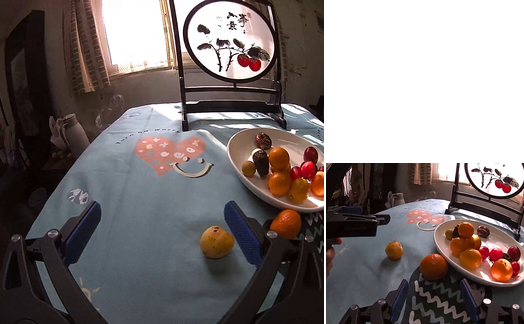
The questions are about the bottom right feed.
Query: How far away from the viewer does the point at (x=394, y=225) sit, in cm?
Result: 34.1 cm
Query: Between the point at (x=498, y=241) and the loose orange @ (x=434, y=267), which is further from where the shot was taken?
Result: The point at (x=498, y=241)
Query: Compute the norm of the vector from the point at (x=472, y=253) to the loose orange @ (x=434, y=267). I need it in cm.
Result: 7.2 cm
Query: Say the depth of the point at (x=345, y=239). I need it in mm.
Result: 283 mm
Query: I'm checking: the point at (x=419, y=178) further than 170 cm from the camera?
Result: Nope
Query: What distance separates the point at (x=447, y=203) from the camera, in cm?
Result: 64.4 cm
